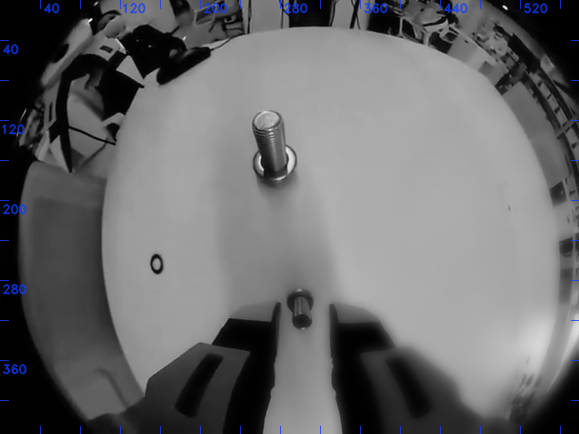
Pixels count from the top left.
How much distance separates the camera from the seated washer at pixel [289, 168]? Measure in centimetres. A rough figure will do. About 15cm from the camera.
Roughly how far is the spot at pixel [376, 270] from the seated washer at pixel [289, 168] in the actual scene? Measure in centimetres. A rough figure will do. About 11cm.
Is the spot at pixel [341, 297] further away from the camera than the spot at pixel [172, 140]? nope
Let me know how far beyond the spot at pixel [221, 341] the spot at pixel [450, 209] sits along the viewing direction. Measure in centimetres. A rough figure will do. The spot at pixel [450, 209] is 10cm farther back.
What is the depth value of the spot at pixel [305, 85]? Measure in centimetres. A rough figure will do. Its depth is about 20cm.
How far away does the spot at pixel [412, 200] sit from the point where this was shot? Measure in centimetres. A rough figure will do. 16cm or so.
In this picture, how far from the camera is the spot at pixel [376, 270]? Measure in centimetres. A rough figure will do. The depth is 15cm.
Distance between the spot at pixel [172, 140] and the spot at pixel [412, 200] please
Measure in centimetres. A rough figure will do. Somewhere around 27cm.
